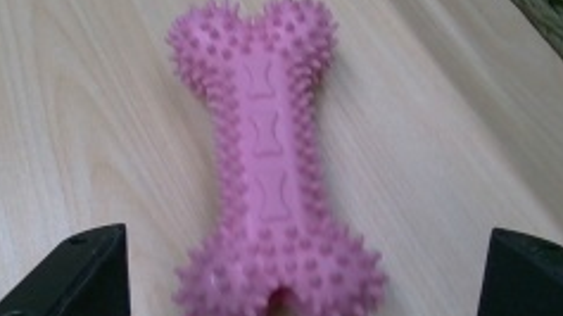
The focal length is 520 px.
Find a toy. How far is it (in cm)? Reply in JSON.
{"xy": [269, 158], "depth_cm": 15.2}
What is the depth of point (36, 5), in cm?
21.5
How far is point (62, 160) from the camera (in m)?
0.19
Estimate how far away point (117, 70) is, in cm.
20.0
